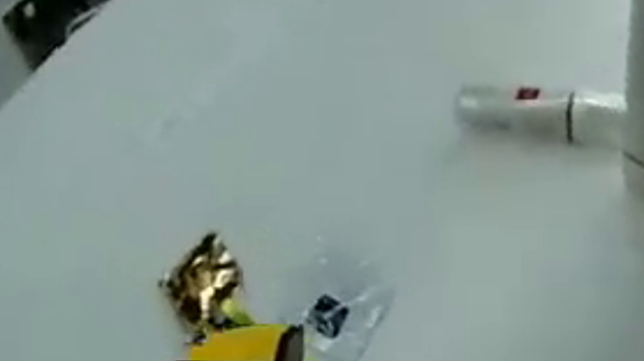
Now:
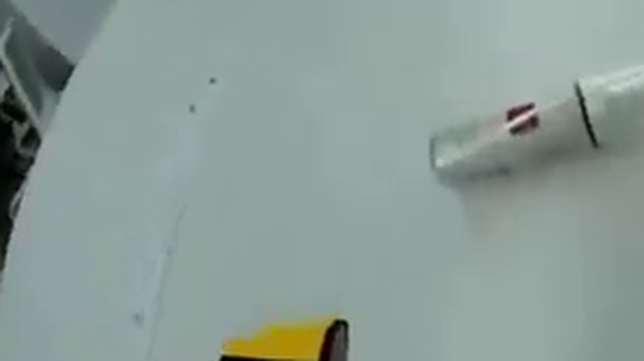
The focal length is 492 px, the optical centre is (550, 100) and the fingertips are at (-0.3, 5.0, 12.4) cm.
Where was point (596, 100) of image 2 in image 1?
[581, 104]
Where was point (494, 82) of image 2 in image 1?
[523, 67]
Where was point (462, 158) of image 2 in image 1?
[476, 107]
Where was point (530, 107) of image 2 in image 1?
[535, 92]
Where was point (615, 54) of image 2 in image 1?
[614, 87]
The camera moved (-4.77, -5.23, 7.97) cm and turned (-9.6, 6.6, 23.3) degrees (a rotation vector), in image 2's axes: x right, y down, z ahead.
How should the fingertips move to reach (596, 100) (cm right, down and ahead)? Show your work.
Same point in image 1: (581, 104)
Lens distortion: small
Without the rotation = (581, 104) rotated by (9.6, -6.6, -23.3) degrees = (508, 22)
Shift in x = 508 - 596 = -88 px
Pixels from centre = 508 - 550 = -42 px
Depth = (focal length · move right - pixels from centre · move ahead) / shift = (492 · (-4.77) - (-42) · 7.97) / (-88) = (-2346.84 - (-334.74)) / (-88) = -2012.1 / (-88) = 22.9 cm
Right of the camera = (x - centre x) · depth / focal length = (596 - 550) · 22.9 / 492 = 2.1 cm
Down from the camera = (y - centre y) · depth / focal length = (100 - 100) · 22.9 / 492 = 0.0 cm
From the fingertips = (right, down, depth) - fingertips = (2.1, 0.0, 22.9) - (-0.3, 5.0, 12.4) = (2.4, -5.0, 10.5) cm
Between the fingers? no
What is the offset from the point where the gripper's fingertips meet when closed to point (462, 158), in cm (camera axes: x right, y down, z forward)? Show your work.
Same point in image 1: (476, 107)
Lens distortion: small
Without the rotation = (476, 107) rotated by (9.6, -6.6, -23.3) degrees = (410, 67)
Shift in y = 67 - 158 = -91 px
Pixels from centre = 67 - 100 = -33 px
Depth = (focal length · move down - pixels from centre · move ahead) / shift = (492 · (-5.23) - (-33) · 7.97) / (-91) = (-2573.16 - (-263.01)) / (-91) = -2310.15 / (-91) = 25.4 cm
Right of the camera = (x - centre x) · depth / focal length = (462 - 550) · 25.4 / 492 = -4.5 cm
Down from the camera = (y - centre y) · depth / focal length = (158 - 100) · 25.4 / 492 = 3.0 cm
From the fingertips = (right, down, depth) - fingertips = (-4.5, 3.0, 25.4) - (-0.3, 5.0, 12.4) = (-4.2, -2.0, 13.0) cm
Between the fingers? no
